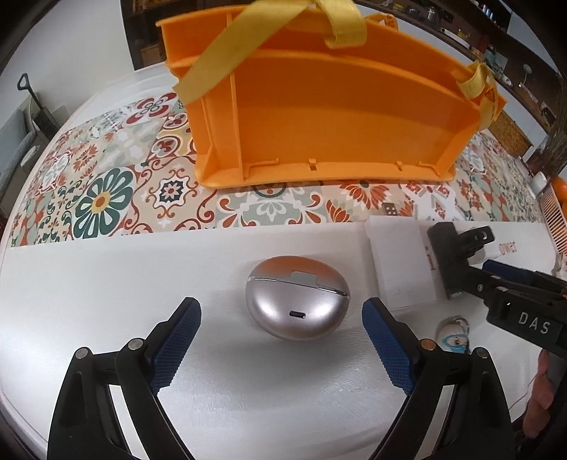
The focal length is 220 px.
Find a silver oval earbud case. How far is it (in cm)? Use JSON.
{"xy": [298, 301], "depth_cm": 11.6}
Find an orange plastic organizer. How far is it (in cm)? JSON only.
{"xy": [319, 113], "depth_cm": 13.4}
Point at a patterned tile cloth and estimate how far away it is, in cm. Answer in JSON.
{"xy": [106, 184], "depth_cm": 18.3}
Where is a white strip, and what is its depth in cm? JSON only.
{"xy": [142, 283], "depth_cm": 14.0}
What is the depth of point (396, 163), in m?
0.19
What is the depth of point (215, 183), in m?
0.16
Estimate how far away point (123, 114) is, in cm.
25.5
